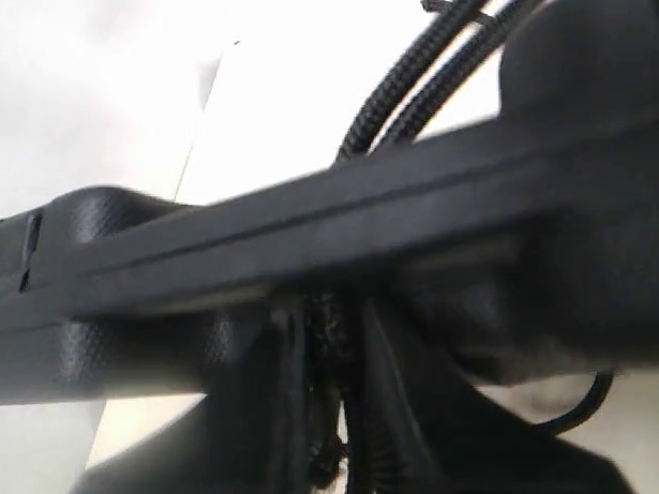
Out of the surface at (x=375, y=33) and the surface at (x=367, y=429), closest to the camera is the surface at (x=367, y=429).
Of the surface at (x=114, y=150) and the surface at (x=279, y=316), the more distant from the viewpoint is the surface at (x=114, y=150).
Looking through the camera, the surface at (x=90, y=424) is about 16.9 in away.
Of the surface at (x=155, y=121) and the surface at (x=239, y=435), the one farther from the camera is the surface at (x=155, y=121).
